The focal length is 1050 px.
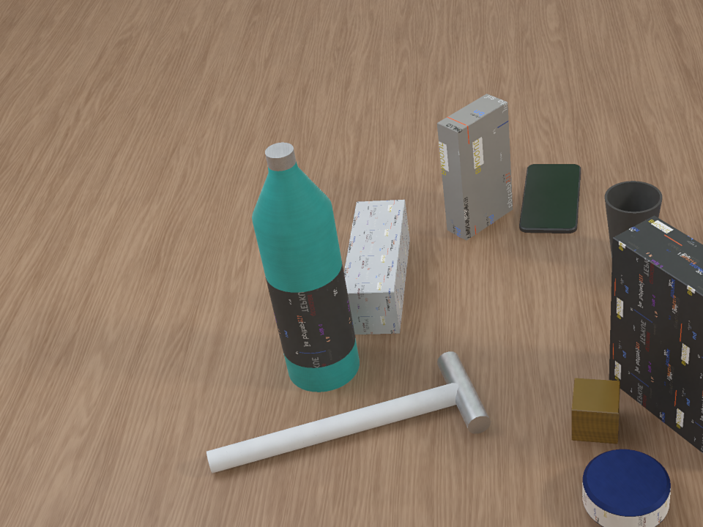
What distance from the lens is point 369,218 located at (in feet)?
4.542

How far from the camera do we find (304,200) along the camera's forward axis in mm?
1096

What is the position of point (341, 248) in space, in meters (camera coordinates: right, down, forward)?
(-0.014, -0.021, 1.456)

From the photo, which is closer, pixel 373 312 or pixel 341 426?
pixel 341 426

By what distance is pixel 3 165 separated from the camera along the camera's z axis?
176.6 cm

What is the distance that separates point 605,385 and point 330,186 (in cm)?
60.5

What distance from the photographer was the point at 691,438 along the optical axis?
1099 mm

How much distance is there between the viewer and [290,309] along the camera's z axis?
1.164 meters

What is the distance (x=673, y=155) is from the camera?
1.525 meters

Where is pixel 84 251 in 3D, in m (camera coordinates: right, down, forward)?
(-0.392, -0.018, 1.534)

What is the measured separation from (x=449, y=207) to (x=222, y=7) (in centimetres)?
95.1

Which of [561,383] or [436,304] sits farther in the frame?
[436,304]

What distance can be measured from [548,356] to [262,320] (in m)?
0.371

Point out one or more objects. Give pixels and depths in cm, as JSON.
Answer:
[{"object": "box", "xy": [476, 165], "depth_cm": 137.8}, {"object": "can", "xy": [626, 490], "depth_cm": 102.6}]

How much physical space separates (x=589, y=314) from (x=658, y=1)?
0.877m

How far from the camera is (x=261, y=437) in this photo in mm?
1161

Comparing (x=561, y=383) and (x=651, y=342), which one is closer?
(x=651, y=342)

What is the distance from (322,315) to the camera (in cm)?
116.9
